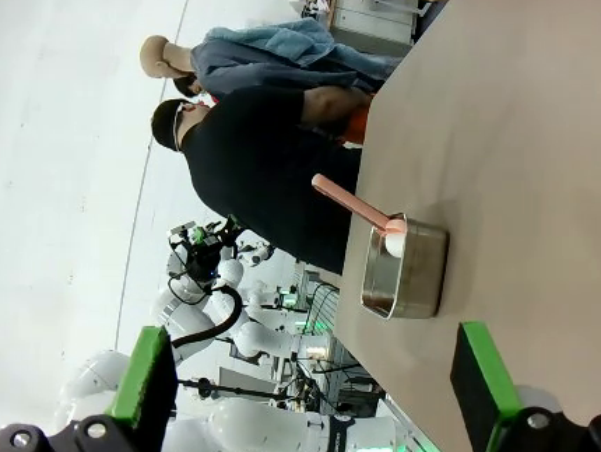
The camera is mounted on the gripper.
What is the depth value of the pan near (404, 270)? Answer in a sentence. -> Seen from the camera, the pan near (404, 270) lies at a depth of 55 cm.
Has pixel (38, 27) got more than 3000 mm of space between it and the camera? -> Yep.
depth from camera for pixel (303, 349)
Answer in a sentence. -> Pixel (303, 349) lies at roughly 222 cm from the camera.
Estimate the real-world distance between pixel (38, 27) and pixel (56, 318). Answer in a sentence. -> From pixel (38, 27) to pixel (56, 318) it is 271 cm.
